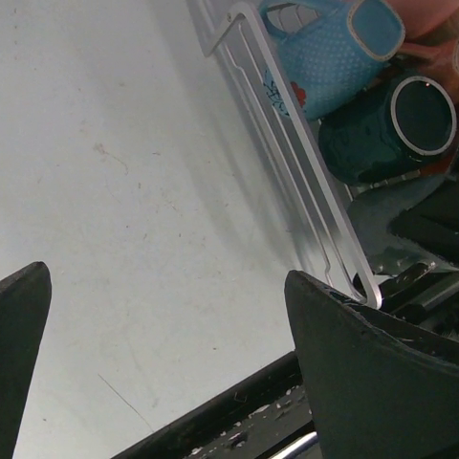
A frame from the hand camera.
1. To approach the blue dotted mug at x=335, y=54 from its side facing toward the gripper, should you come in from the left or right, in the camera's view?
Left.
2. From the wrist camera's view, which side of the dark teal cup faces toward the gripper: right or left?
Left.
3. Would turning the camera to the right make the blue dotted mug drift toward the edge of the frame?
No.
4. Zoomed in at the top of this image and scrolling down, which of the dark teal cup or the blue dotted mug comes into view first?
The blue dotted mug.
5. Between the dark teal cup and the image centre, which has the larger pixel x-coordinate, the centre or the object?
The object.
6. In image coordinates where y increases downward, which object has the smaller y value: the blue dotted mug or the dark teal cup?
The blue dotted mug.
